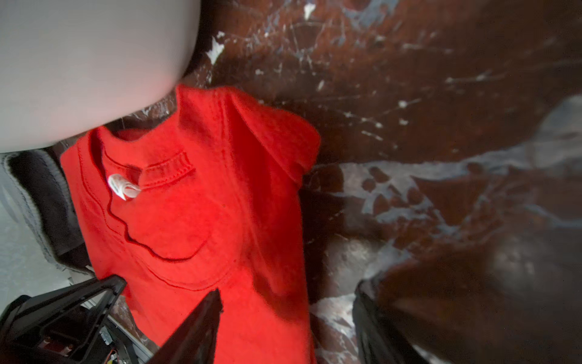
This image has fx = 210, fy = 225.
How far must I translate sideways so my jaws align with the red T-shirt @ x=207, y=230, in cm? Left 4.5 centimeters
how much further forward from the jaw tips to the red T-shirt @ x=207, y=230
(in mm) Around 39 millimeters
